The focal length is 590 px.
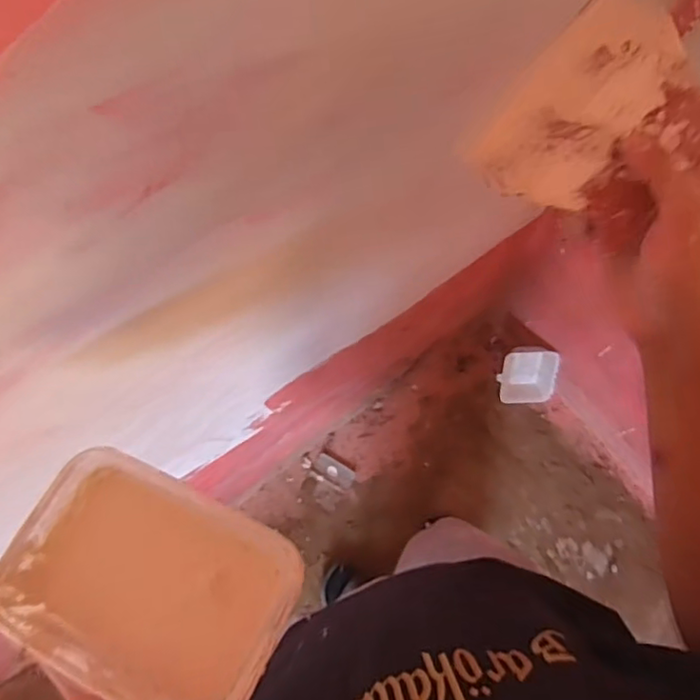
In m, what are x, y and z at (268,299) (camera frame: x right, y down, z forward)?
(-0.083, -0.052, 0.593)

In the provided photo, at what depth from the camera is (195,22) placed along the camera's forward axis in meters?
0.261

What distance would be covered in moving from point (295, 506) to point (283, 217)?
1213mm

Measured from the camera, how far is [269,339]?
71.3 centimetres

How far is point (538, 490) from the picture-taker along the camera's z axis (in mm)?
1587

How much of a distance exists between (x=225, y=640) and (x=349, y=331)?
22.24 inches

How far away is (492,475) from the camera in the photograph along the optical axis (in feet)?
5.178

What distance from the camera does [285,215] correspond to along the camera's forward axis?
473 mm

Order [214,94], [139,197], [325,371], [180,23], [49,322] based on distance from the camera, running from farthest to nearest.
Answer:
1. [325,371]
2. [49,322]
3. [139,197]
4. [214,94]
5. [180,23]

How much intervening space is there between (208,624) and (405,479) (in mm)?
1218

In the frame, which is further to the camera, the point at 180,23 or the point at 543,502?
the point at 543,502

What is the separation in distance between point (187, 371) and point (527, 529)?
120.2 centimetres

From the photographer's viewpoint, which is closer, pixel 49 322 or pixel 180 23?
pixel 180 23

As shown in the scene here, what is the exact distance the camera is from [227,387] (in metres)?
0.760

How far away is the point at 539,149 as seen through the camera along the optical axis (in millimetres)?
337

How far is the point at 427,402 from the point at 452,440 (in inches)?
4.78

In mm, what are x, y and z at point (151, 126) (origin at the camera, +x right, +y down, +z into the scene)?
(-104, -118, 302)

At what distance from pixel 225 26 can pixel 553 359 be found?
1.394 m

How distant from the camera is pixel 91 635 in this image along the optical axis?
0.399 m

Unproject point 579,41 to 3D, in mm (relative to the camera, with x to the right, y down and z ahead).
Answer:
(128, -173, 319)

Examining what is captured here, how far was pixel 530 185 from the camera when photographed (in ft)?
1.120

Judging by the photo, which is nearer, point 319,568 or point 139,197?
point 139,197

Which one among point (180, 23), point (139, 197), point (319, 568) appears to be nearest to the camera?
point (180, 23)
